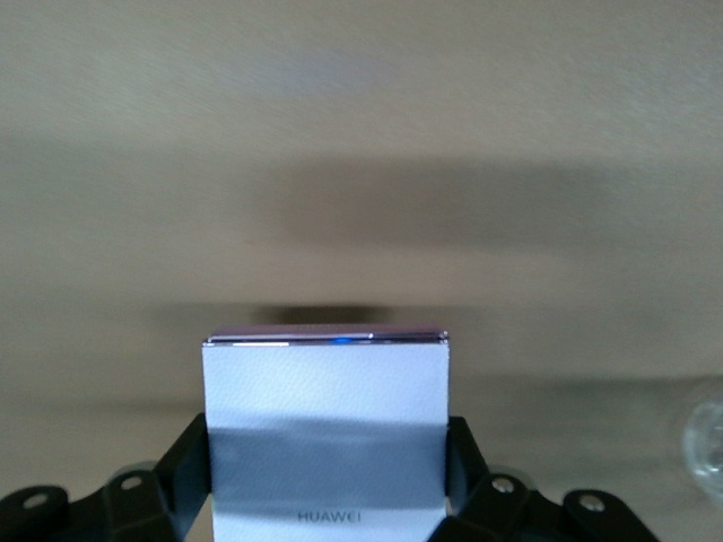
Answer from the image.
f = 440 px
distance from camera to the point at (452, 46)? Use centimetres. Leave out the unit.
14.5
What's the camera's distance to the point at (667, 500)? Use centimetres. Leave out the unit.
20.0
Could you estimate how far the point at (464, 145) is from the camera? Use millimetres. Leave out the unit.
154
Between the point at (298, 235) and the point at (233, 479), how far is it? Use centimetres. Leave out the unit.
8.4
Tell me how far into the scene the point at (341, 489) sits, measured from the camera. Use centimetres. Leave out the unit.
13.2
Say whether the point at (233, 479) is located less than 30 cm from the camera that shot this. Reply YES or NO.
YES.
